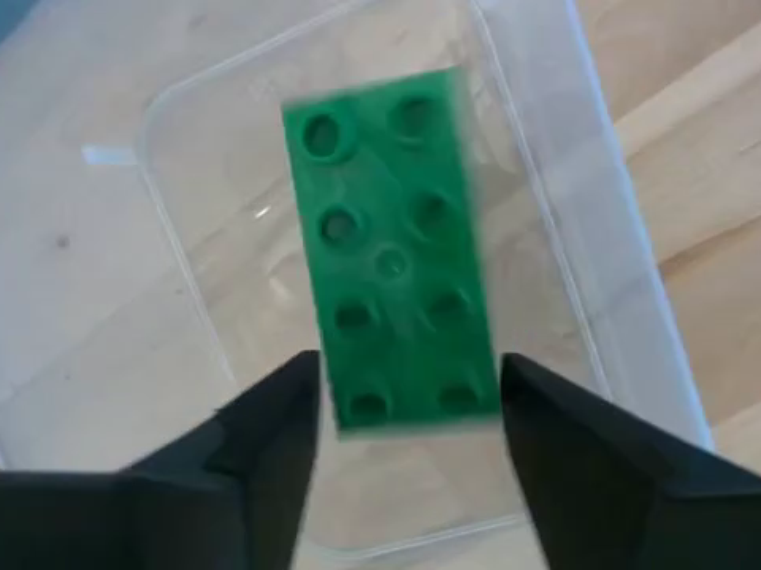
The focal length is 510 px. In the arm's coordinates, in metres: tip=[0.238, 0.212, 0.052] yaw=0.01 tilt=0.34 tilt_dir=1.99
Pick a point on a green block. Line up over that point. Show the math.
Green block: pixel (393, 246)
Where the gripper would land: (412, 379)
Gap right in the image ~ -0.003 m
Gap up in the image ~ 0.028 m
Image right, in the arm's axes = (cos(yaw), sin(yaw)) = (cos(0.01), sin(0.01)) = (1.000, 0.010)
Image up, in the arm's axes = (-sin(yaw), cos(yaw)) = (-0.010, 1.000)
Move = gap right * image right + gap up * image up = -0.003 * (1.000, 0.010) + 0.028 * (-0.010, 1.000) = (-0.003, 0.028) m
Target = tip + move = (0.238, 0.212) + (-0.003, 0.028) = (0.235, 0.240) m
Distance to move = sqrt((-0.003)**2 + 0.028**2) = 0.028 m
Lined up to begin with (within 0.02 m)? 0.028 >= 0.02, so no
